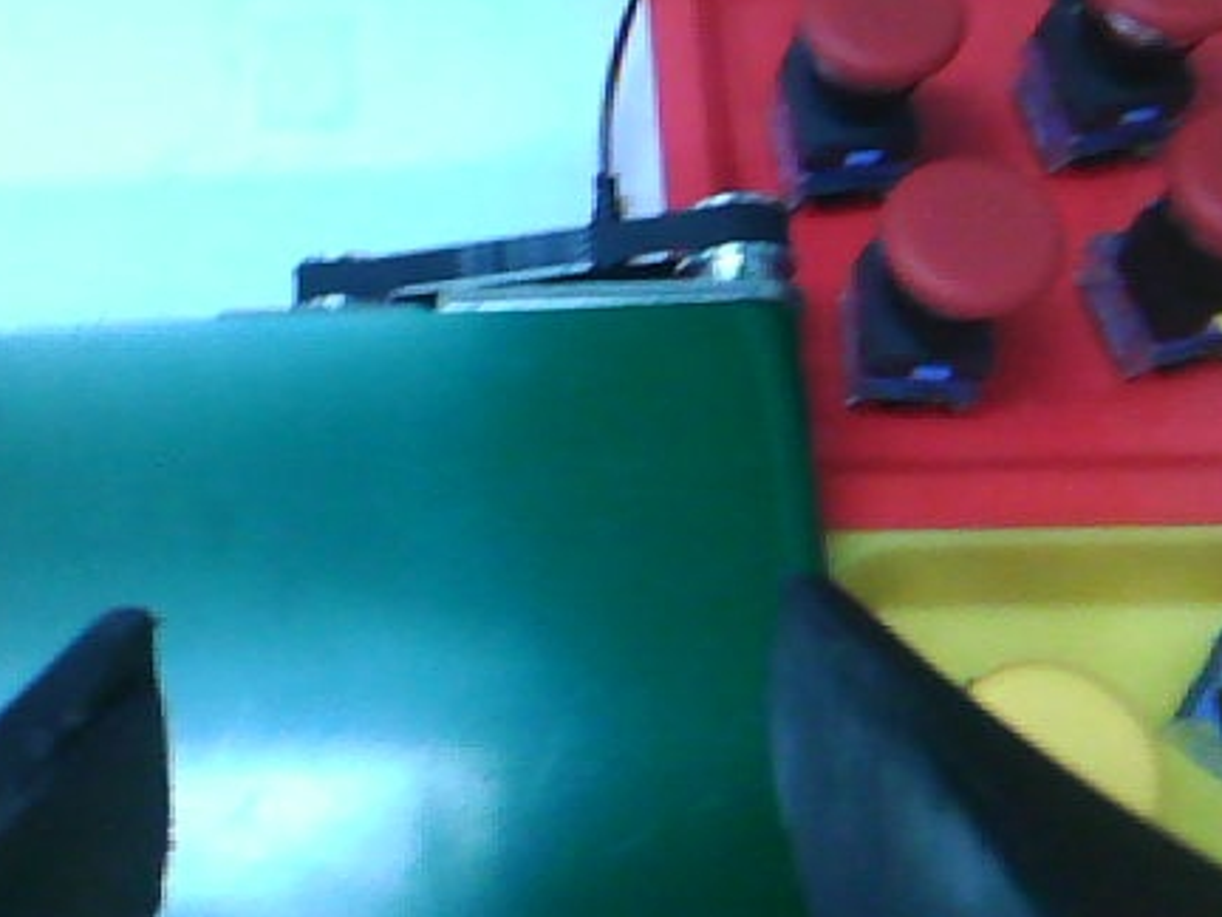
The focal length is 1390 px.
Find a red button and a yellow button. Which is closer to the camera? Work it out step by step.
Red button: pixel (974, 239), depth: about 29.5 cm
Yellow button: pixel (1056, 706), depth: about 25.9 cm
Compare the depths: 25.9 < 29.5
Answer: yellow button
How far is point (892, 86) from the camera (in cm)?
31.9
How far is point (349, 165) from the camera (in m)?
0.401
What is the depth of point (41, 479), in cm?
29.7
